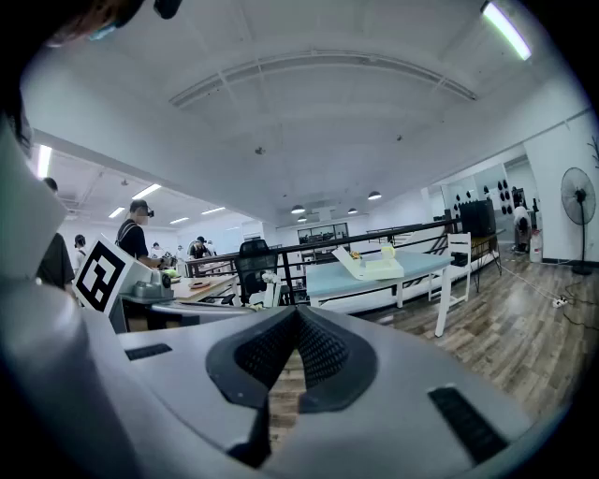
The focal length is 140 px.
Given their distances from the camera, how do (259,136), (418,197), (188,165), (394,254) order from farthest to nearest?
(418,197)
(259,136)
(188,165)
(394,254)

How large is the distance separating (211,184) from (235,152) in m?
1.01

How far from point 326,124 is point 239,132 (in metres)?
1.91

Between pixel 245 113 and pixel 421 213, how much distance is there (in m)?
5.91

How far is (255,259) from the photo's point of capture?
5.228 feet

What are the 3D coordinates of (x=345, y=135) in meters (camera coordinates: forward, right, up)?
(3.041, 1.175, 2.558)

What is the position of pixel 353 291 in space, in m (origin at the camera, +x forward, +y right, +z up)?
(0.826, 0.340, -0.350)

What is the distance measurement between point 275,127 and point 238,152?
1.07m

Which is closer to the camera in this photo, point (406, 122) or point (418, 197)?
point (406, 122)

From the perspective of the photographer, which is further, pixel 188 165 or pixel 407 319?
pixel 188 165

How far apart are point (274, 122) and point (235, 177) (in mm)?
1678

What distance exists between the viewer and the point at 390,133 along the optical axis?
2901 mm

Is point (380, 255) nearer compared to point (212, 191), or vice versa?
point (380, 255)

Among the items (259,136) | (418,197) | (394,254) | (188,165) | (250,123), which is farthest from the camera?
(418,197)

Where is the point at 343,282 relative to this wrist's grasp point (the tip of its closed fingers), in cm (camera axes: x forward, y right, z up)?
(79.2, 30.5, -25.6)

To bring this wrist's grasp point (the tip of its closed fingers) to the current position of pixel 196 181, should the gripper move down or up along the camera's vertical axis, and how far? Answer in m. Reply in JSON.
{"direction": "up", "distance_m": 1.101}

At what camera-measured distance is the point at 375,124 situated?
266.2 centimetres

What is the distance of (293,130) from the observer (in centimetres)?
274.8

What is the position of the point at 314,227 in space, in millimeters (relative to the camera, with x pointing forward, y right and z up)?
(7924, 822, 464)

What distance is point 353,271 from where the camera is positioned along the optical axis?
0.94m

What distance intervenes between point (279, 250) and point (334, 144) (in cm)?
333.2

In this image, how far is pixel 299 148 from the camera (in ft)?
10.99

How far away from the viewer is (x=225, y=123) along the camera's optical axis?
2.10 m

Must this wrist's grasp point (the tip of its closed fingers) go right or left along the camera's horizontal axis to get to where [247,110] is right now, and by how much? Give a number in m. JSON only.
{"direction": "left", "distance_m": 0.939}

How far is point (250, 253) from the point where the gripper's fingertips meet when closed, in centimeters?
160.4

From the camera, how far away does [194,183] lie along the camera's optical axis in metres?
2.22

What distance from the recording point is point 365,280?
0.85 m
